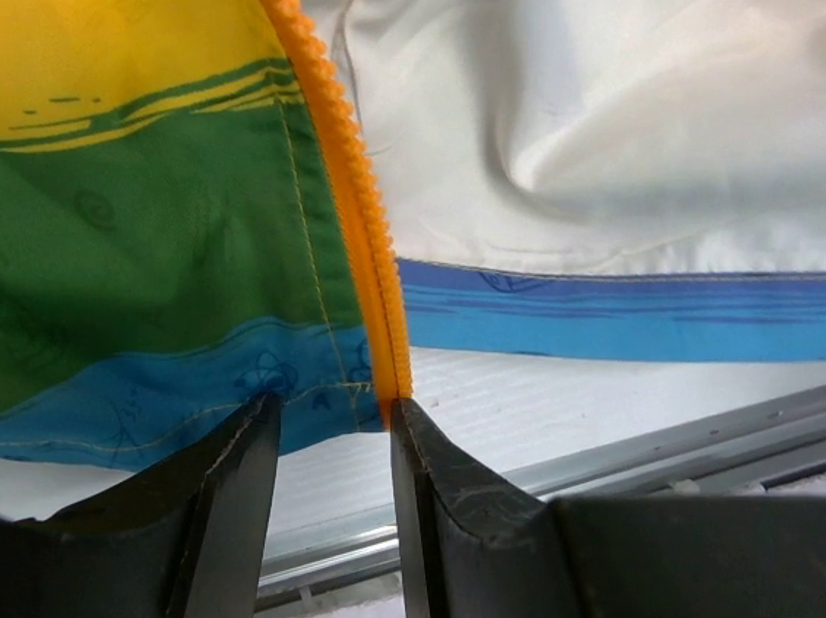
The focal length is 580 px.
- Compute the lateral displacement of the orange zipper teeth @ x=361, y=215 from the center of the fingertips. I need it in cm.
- right by 0.7 cm
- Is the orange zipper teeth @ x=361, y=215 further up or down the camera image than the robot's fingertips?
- up
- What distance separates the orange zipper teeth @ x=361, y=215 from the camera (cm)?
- around 13.0 cm
